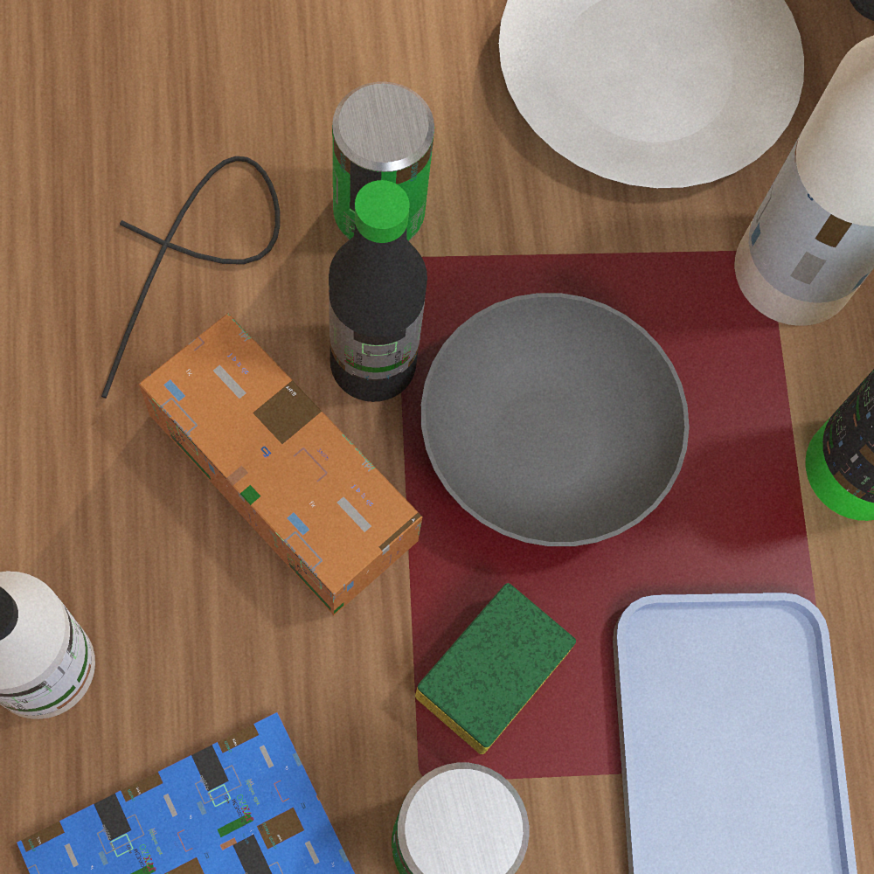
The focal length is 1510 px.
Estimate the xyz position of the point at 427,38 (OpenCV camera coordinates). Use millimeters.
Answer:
(-7, -300, 1135)

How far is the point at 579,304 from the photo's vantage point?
101.9cm

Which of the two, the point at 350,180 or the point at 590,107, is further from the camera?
the point at 590,107

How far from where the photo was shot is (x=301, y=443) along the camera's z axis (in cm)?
96.0

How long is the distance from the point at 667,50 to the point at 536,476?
357 millimetres

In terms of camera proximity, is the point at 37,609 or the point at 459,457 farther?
the point at 459,457

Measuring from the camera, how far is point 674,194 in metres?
1.104

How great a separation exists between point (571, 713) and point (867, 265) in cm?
35.2

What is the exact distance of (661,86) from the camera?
112.9 cm

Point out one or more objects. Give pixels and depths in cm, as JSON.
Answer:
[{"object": "box", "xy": [281, 462], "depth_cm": 95.5}, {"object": "can", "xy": [381, 149], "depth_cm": 96.3}]

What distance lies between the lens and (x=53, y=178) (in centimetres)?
107.7

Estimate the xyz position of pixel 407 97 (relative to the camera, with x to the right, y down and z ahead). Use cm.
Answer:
(-1.9, -22.0, 97.7)

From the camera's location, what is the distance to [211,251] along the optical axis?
1.066 meters

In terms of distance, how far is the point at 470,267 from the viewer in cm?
107.4

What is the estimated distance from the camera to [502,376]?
40.92 inches

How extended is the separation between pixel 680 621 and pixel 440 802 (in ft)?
0.770

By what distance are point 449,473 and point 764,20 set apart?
0.440 m

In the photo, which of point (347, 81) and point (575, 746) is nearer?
point (575, 746)
